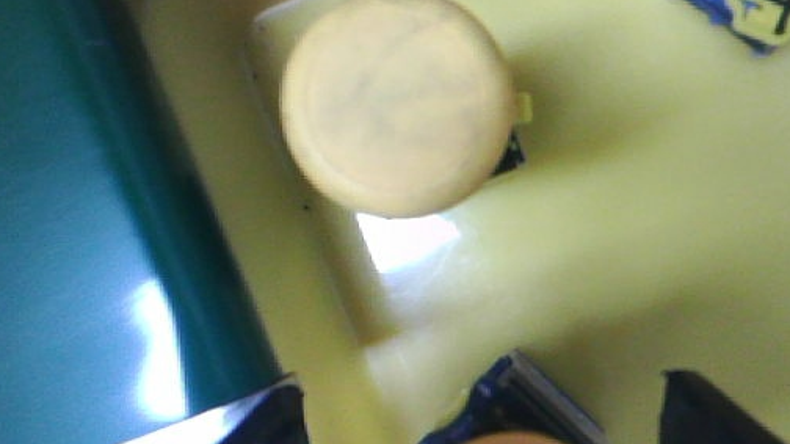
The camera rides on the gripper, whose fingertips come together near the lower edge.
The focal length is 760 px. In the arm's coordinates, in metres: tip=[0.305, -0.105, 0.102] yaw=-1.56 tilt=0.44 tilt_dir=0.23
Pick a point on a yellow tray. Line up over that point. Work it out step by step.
Yellow tray: pixel (762, 223)
Spot straight below the gripper: (513, 392)
Offset right in the picture ~ 0.065 m
Offset up in the picture ~ 0.037 m
Picture right, in the arm's axes = (cos(yaw), sin(yaw)) = (cos(-1.56), sin(-1.56)) = (0.011, -1.000)
Picture up, in the arm's axes = (-sin(yaw), cos(yaw)) = (1.000, 0.011)
Move = offset right * picture right + offset up * picture up = 0.065 * (0.011, -1.000) + 0.037 * (1.000, 0.011) = (0.038, -0.065) m
Target = tip + move = (0.305, -0.105) + (0.038, -0.065) = (0.343, -0.170) m
Length of the move = sqrt(0.038**2 + (-0.065)**2) = 0.075 m
Lined up to begin with (within 0.02 m)? 0.075 >= 0.02, so no
